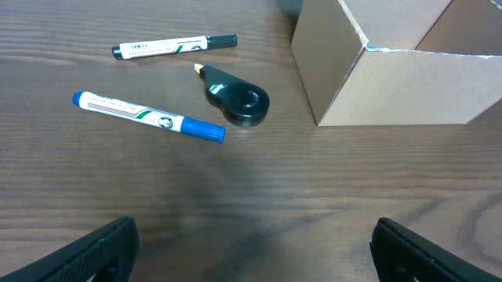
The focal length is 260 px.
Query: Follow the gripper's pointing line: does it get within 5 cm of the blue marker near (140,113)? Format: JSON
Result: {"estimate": false}
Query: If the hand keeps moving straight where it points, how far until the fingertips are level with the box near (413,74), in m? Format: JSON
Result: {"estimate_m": 0.144}
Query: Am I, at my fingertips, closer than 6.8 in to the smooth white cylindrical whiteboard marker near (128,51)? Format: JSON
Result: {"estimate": false}
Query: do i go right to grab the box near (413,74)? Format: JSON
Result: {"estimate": true}
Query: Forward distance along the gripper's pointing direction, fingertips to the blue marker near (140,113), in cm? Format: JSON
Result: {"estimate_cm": 14.3}
